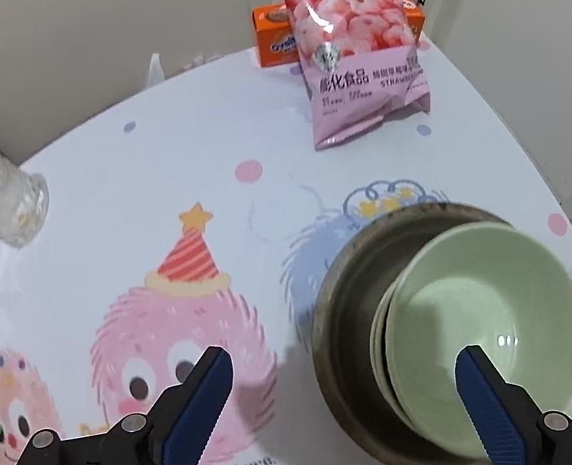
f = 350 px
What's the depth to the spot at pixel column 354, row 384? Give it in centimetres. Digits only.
19.8
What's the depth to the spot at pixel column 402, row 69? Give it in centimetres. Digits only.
27.0
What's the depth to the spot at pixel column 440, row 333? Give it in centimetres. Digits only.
18.2
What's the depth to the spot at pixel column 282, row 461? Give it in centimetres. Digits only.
21.9
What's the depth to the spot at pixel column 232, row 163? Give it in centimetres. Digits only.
31.5
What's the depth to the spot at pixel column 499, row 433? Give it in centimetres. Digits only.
6.6
